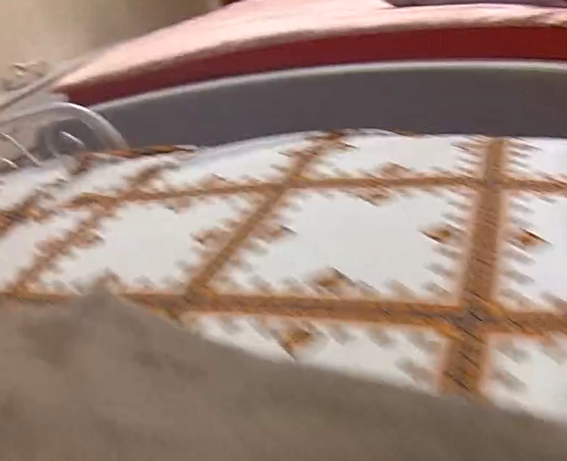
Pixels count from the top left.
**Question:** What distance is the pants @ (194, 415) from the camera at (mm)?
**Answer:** 270 mm

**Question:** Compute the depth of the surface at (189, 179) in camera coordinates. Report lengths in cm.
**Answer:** 59.4 cm

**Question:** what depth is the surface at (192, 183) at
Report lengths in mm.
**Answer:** 587 mm

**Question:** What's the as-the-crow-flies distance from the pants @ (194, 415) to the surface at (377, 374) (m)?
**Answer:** 0.101 m

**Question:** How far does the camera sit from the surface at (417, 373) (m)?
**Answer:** 0.272 m

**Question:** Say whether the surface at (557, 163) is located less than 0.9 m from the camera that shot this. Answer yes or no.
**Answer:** yes

